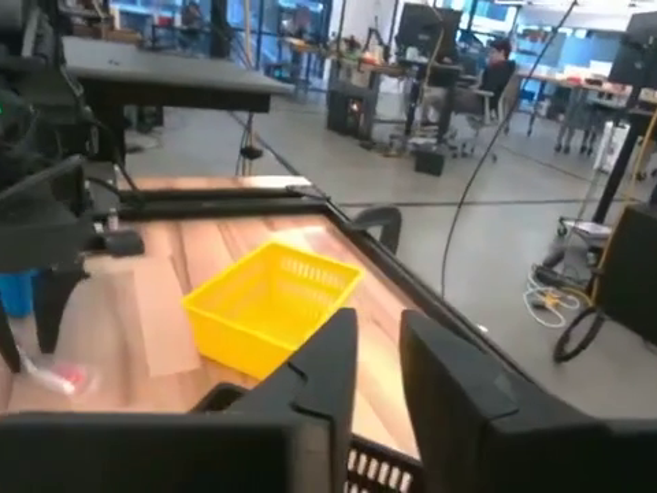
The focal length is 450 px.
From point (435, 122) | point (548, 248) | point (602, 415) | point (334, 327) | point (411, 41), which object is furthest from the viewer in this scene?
point (435, 122)

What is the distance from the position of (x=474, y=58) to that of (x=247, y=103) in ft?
13.666

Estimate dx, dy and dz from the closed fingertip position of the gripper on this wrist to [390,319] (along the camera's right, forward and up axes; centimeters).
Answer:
(5.4, 37.5, -6.1)

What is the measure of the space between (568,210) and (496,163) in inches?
50.80

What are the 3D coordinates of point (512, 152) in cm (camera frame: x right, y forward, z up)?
(219.0, 521.1, 111.4)

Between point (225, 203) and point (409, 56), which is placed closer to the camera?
point (225, 203)

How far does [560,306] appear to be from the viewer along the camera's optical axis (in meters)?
2.204

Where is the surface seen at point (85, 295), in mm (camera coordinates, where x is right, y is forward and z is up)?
(-240, 448, -48)

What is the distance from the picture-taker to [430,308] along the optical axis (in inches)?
19.58

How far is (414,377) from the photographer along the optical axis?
0.087m

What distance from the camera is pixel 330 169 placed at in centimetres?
376.3

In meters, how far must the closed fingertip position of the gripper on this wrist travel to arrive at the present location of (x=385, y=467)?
0.201

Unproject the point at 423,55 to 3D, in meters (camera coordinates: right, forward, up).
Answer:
(0.903, 4.183, 1.807)

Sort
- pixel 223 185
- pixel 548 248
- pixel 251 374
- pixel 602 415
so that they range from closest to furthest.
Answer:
pixel 251 374
pixel 223 185
pixel 602 415
pixel 548 248

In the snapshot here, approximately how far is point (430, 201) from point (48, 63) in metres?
3.254

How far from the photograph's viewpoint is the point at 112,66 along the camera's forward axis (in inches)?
34.40

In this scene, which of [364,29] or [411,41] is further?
[364,29]

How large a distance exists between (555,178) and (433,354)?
521.0 cm

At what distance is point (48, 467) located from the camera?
1.40 inches

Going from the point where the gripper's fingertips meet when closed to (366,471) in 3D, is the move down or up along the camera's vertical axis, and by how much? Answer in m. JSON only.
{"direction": "down", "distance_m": 0.120}

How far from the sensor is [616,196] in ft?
10.730

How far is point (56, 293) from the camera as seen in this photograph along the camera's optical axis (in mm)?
350

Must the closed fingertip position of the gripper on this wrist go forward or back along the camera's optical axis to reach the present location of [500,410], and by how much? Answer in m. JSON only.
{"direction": "back", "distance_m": 0.050}

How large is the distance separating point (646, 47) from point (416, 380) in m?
3.186

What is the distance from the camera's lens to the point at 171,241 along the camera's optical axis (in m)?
0.573

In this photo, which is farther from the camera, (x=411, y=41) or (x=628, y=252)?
(x=411, y=41)

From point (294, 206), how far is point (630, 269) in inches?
75.73
